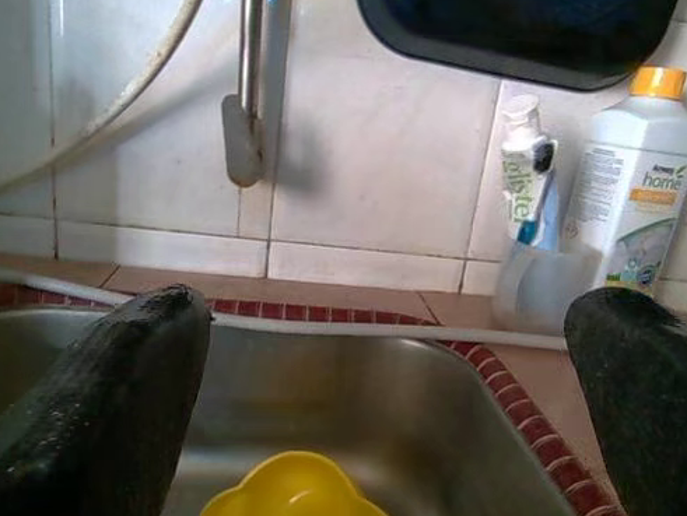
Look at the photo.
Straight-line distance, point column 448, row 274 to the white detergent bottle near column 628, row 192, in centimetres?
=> Just about 17.5 centimetres.
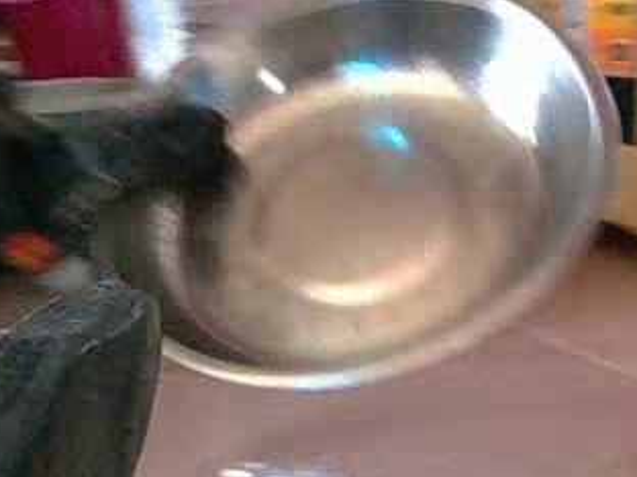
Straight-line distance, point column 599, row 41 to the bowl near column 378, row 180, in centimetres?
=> Just about 16.9 centimetres.
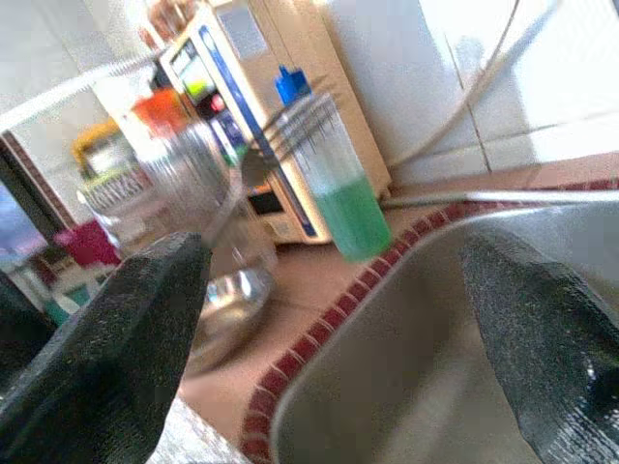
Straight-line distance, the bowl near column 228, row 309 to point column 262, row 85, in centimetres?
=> Just about 24.6 centimetres.
